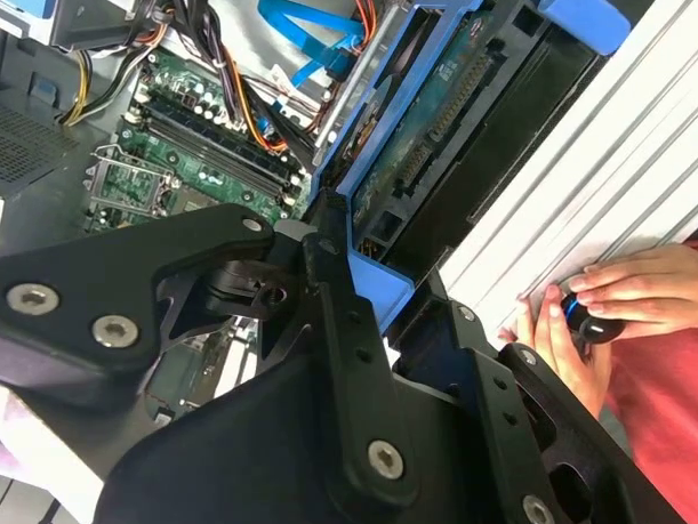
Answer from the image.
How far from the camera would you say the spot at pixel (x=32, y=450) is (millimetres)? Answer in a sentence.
The spot at pixel (x=32, y=450) sits 64 millimetres from the camera.
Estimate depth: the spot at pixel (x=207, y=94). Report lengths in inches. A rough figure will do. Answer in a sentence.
The z-distance from the camera to the spot at pixel (x=207, y=94) is 15 inches.
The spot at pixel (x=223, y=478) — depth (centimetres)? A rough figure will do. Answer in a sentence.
The distance from the camera to the spot at pixel (x=223, y=478) is 6 centimetres.
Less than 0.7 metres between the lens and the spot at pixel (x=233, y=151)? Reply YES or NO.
YES
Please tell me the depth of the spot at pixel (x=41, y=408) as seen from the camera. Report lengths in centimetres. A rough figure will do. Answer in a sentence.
The spot at pixel (x=41, y=408) sits 6 centimetres from the camera.
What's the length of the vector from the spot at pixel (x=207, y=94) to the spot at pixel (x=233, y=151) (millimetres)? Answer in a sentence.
The actual distance between the spot at pixel (x=207, y=94) and the spot at pixel (x=233, y=151) is close to 51 millimetres.
